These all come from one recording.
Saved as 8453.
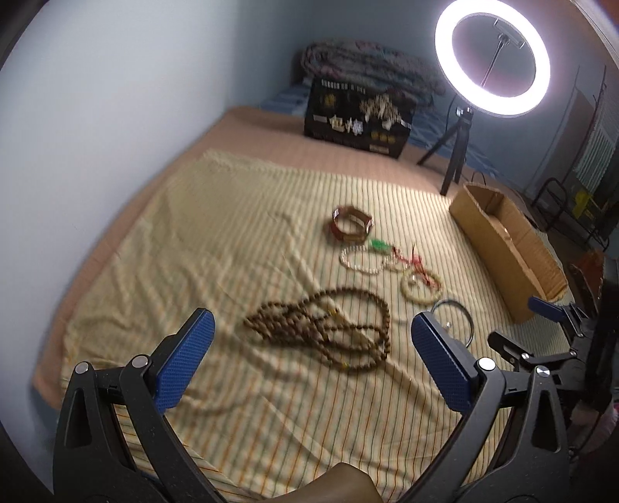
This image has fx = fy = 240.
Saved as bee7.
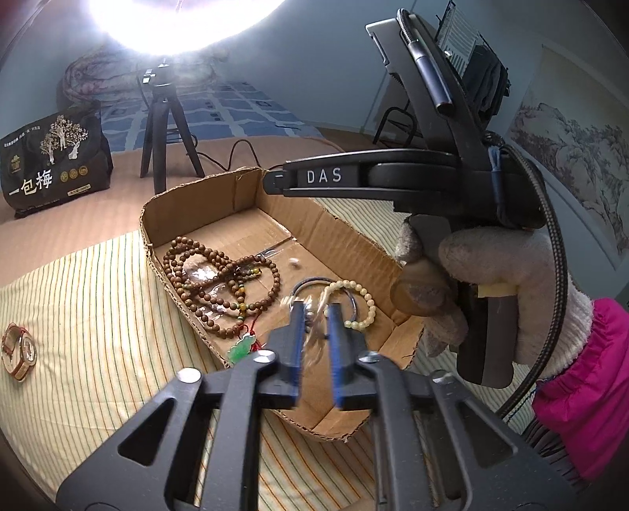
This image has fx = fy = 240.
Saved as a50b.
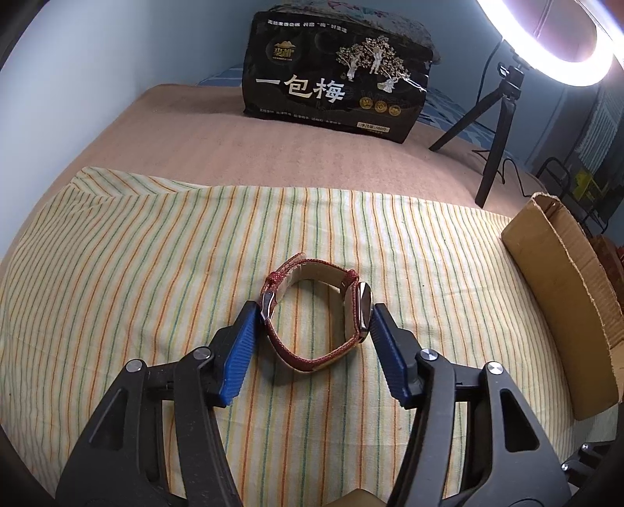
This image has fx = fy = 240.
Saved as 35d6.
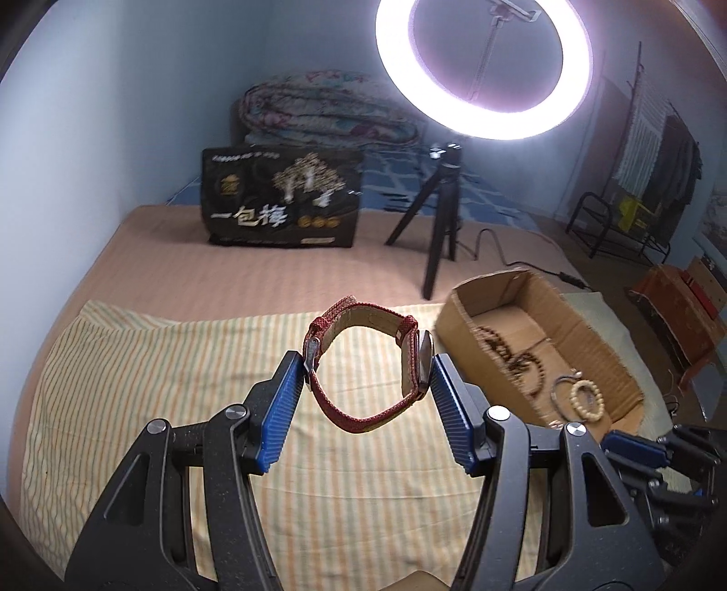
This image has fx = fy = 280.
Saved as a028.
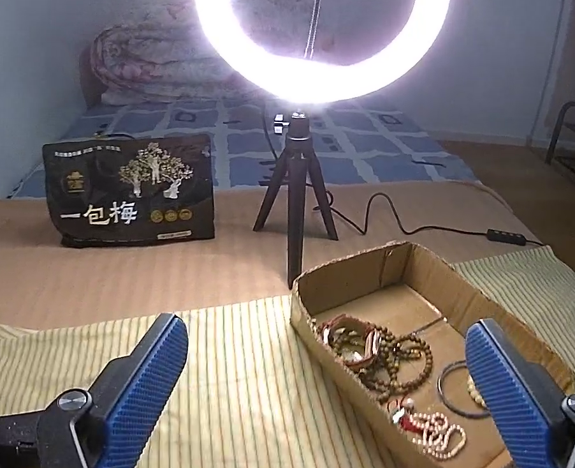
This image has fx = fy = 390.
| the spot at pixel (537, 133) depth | 196.5 centimetres |
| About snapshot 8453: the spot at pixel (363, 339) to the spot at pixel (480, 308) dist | 18.8 centimetres |
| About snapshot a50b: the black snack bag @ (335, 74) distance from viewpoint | 24.3 centimetres |
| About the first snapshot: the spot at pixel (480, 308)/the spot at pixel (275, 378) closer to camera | the spot at pixel (275, 378) |
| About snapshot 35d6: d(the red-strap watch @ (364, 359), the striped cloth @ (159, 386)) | 21.1 centimetres |
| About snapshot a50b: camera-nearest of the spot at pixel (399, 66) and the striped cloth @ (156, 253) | the striped cloth @ (156, 253) |
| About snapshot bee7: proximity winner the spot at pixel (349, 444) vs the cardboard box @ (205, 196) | the spot at pixel (349, 444) |
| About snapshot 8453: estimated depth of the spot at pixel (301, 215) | 32.0 centimetres |
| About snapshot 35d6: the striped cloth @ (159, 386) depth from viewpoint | 20.5 centimetres |
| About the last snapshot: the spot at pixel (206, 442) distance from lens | 30.0 centimetres |
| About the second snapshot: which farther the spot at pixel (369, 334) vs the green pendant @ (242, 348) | the spot at pixel (369, 334) |
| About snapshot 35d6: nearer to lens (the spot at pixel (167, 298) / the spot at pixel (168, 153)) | the spot at pixel (167, 298) |
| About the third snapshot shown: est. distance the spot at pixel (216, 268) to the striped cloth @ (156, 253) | 4.4 centimetres |
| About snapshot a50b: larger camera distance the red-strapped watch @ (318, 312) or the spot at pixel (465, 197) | the spot at pixel (465, 197) |
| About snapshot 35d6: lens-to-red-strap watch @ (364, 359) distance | 27.8 centimetres |
